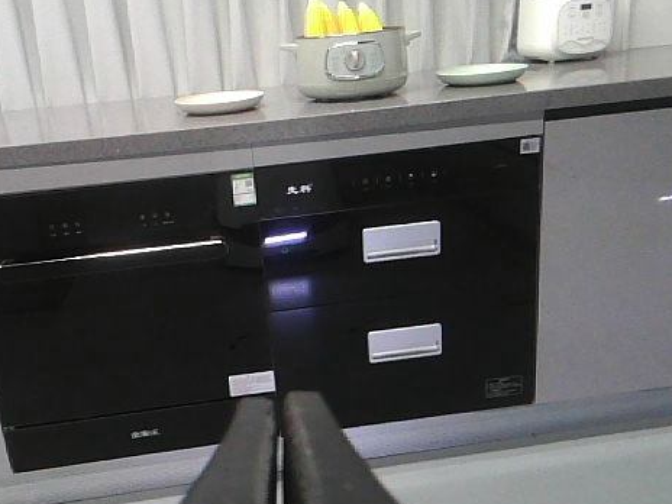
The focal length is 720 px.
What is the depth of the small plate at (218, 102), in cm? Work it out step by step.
Real span ≈ 16.9 cm
Opposite edges: (179, 105), (260, 99)
Span in the image = sqrt((260 - 179)^2 + (105 - 99)^2) = 81 px
Distance from the camera = focal length * real span / span in the image = 720 * 16.9 / 81 = 150.2 cm
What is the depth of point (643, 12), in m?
1.999
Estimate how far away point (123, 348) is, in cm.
150.5
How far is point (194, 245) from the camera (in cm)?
143.0
